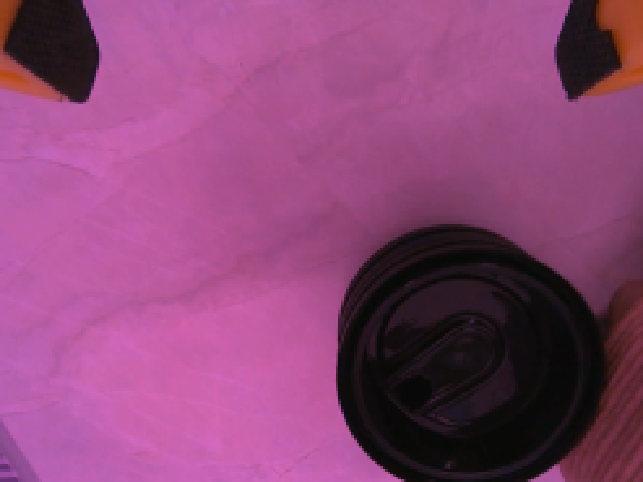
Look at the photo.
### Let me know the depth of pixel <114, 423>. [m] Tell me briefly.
0.25 m.

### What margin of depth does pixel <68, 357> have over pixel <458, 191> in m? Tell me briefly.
Around 0.05 m, I think.

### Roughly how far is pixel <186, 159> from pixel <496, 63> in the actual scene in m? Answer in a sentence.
I'd say 0.13 m.

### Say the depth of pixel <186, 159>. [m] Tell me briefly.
About 0.20 m from the camera.

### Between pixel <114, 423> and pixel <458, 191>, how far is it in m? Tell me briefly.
Roughly 0.21 m in a straight line.

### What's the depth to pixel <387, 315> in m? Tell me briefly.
0.17 m from the camera.

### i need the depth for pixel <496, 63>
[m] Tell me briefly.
Roughly 0.18 m.

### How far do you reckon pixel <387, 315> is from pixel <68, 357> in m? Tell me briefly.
Close to 0.17 m.

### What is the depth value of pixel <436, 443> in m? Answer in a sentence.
It's 0.17 m away.

